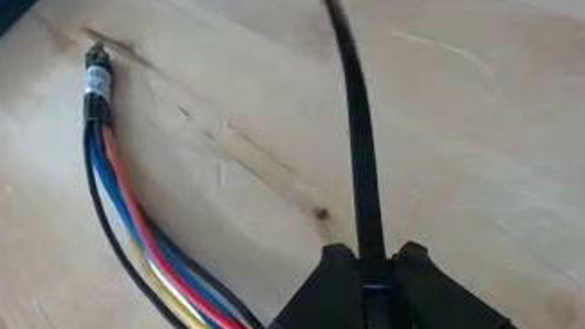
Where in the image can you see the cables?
[172, 281]

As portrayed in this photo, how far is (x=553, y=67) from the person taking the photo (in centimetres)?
15.3

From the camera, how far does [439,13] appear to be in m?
0.182

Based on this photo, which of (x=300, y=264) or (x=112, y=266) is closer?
(x=300, y=264)

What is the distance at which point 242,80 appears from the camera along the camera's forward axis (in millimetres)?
207

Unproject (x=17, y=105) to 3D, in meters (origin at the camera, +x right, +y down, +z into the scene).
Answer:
(-0.122, -0.026, 0.267)

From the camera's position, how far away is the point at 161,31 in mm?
247

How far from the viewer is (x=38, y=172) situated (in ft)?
0.765

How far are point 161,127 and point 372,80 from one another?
8.1cm

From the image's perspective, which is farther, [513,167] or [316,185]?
[316,185]

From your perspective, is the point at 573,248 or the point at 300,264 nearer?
the point at 573,248

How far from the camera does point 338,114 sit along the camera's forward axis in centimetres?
17.9

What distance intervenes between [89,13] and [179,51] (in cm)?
7.5

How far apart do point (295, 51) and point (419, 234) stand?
8.6 centimetres

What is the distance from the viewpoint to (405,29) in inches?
7.27

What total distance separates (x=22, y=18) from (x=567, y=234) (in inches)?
11.25

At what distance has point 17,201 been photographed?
0.230 meters

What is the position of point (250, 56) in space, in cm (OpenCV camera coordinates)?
(-1.5, -3.9, 21.2)

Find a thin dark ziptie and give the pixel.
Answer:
(356, 129)
